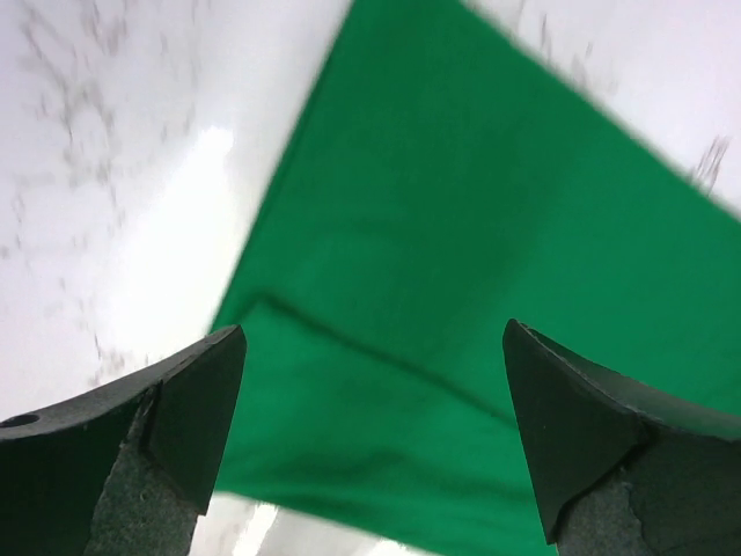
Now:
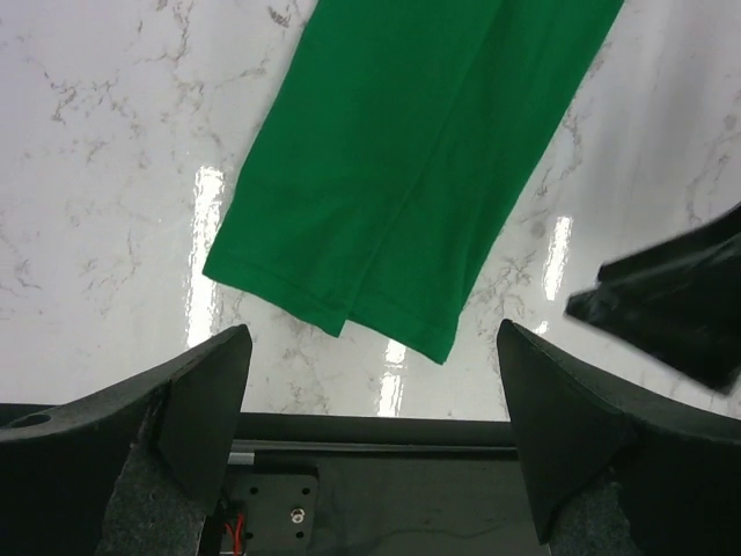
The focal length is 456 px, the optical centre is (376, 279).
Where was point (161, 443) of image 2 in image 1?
on the gripper
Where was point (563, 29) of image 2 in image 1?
hidden
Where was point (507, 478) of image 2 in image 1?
out of view
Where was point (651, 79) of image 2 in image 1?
hidden
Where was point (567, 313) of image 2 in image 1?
out of view
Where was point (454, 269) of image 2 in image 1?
out of view
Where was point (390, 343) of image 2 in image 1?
out of view
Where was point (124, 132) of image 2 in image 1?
hidden
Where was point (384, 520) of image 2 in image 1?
out of view
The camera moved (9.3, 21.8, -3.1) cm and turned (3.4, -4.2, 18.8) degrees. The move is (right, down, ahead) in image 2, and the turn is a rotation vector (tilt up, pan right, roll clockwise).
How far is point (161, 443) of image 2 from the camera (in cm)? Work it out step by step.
In image 1: it moves with the camera, so can't triangulate
Depth by eye ≈ 8.8 cm
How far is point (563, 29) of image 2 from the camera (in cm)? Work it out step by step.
In image 1: hidden, so can't triangulate
Depth by eye ≈ 33.2 cm
